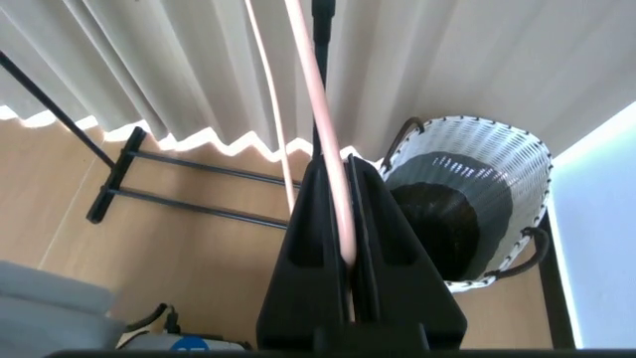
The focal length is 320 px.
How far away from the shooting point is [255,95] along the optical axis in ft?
3.04

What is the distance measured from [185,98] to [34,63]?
39.8cm

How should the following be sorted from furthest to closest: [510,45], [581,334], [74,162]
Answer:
1. [74,162]
2. [581,334]
3. [510,45]

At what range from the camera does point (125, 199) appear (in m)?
1.12

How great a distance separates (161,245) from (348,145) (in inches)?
27.89

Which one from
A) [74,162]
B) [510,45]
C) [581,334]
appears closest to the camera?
[510,45]

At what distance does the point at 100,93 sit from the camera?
1.04 meters

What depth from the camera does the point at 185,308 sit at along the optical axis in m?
0.98

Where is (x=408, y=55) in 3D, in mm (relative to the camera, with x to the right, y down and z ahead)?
(215, -296, 764)

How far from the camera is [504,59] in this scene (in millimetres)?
752

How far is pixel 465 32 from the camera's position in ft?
2.29

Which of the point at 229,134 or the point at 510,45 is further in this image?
the point at 229,134

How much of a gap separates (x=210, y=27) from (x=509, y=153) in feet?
2.56

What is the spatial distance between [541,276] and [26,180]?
5.869 ft

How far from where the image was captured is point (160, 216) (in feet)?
3.61

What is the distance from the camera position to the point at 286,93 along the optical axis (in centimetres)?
93.0

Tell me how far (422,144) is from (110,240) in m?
1.03

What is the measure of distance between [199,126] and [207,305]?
0.60 metres

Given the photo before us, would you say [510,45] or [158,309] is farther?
[158,309]

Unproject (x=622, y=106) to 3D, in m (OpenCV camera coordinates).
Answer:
(0.781, -0.189, 0.825)

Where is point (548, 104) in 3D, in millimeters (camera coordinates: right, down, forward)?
(631, -208, 882)

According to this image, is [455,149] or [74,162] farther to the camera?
[74,162]

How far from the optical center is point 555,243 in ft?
3.29
